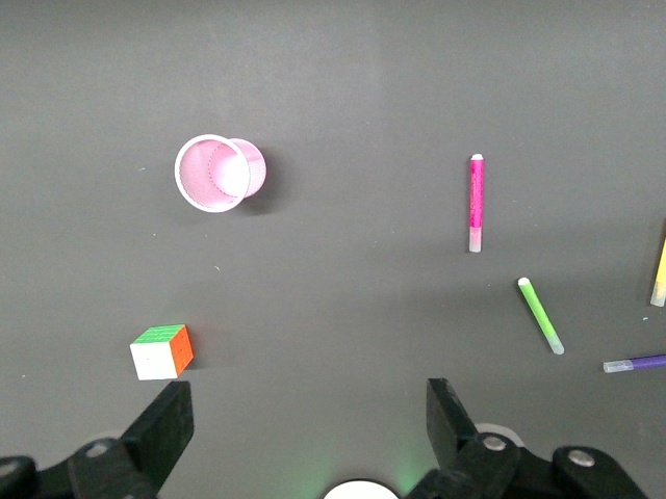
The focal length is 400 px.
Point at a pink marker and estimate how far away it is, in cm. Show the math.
Pixel: (477, 163)
Edges: (475, 252), (477, 154)
Size in pixels = sqrt((477 - 475)^2 + (252 - 154)^2) = 98 px
True size ≈ 13.4 cm
Distance = focal length * true size / size in pixels = 400 * 13.4 / 98 = 54.7 cm
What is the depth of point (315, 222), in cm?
57.9
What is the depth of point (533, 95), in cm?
51.0
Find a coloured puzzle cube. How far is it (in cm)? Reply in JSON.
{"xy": [162, 353], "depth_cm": 59.0}
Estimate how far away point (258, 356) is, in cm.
64.6
